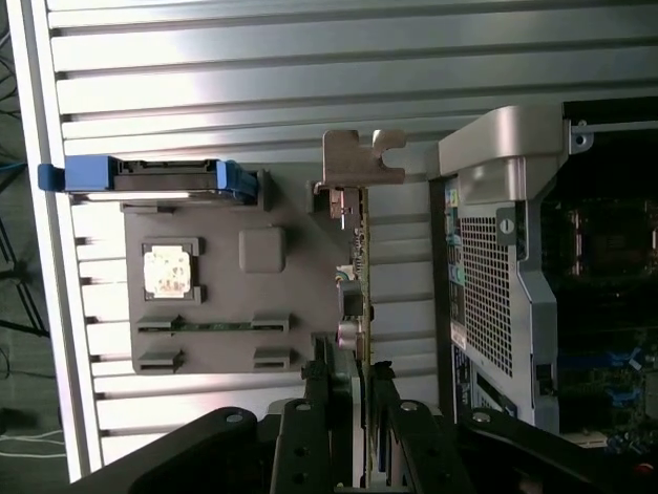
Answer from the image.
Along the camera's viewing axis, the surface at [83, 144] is 402 millimetres out.
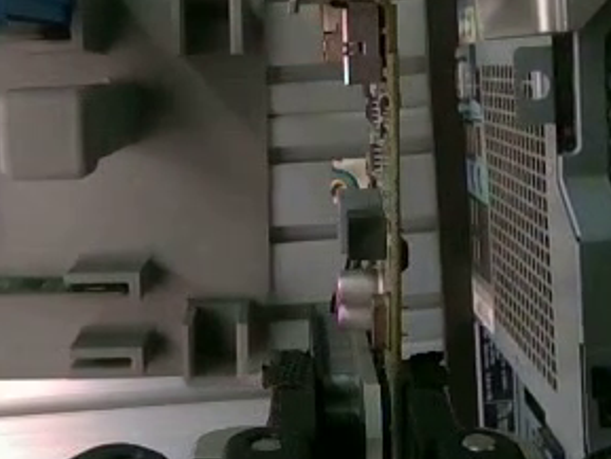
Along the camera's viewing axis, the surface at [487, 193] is 359 millimetres out.
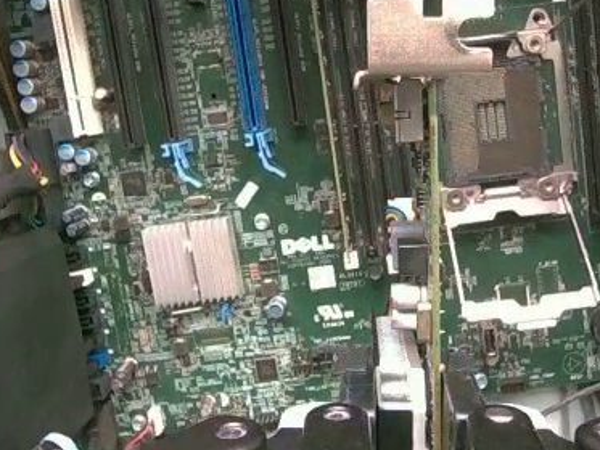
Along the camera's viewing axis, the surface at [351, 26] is 298 millimetres out.
